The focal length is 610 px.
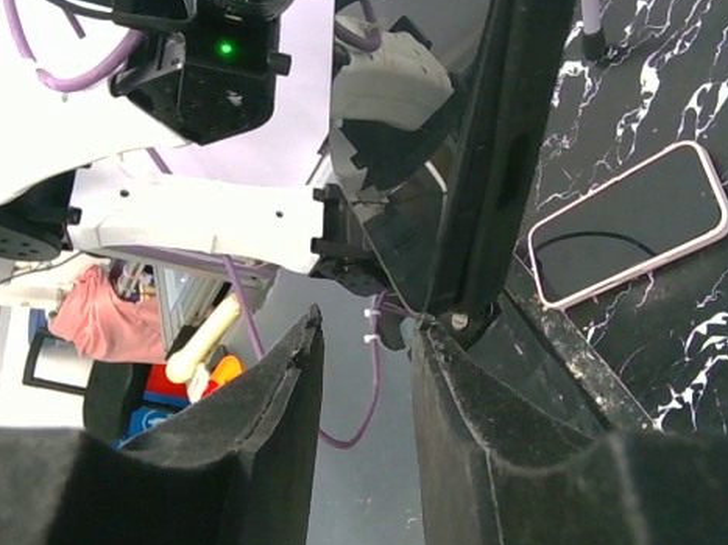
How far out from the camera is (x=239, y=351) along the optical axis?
93.6cm

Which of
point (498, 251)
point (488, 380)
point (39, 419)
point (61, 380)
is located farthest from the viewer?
point (39, 419)

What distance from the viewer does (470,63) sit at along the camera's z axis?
102 mm

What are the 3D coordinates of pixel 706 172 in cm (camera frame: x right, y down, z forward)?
(22.6, -6.6, 39.5)

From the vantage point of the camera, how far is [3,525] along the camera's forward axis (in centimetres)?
3.2

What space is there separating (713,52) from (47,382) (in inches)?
78.12

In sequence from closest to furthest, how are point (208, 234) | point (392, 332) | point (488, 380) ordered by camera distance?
point (488, 380) < point (208, 234) < point (392, 332)

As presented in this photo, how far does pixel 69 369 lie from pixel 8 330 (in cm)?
99.6

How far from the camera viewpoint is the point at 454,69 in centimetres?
11.0

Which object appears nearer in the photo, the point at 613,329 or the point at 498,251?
the point at 498,251

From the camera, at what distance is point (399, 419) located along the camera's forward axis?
60.9 cm

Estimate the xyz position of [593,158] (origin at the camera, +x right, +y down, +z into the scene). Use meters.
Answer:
(0.184, -0.092, 0.484)

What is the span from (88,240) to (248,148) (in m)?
0.368

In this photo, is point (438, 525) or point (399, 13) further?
point (399, 13)

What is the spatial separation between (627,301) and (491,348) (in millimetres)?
135

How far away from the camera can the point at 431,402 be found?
10.2cm

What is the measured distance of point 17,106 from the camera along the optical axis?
1.154 feet

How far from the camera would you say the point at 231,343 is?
965mm

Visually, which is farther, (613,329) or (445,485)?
(613,329)

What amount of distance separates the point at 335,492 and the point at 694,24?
0.553 m

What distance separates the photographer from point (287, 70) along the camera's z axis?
296mm

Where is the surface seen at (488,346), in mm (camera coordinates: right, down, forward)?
(110, 65, 540)

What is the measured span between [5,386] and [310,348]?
2.827 meters
